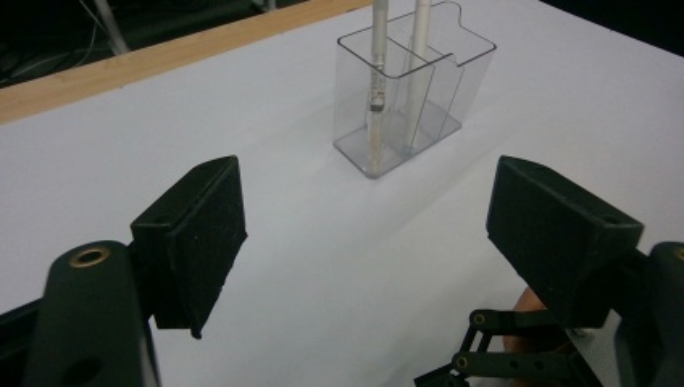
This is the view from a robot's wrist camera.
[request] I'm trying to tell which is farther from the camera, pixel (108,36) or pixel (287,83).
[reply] Pixel (108,36).
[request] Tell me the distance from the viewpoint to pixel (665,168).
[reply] 329mm.
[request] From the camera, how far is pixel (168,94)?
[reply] 368mm.
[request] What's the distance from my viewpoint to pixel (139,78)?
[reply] 408mm.
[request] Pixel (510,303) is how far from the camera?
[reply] 239mm.
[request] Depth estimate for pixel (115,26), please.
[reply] 1437mm.
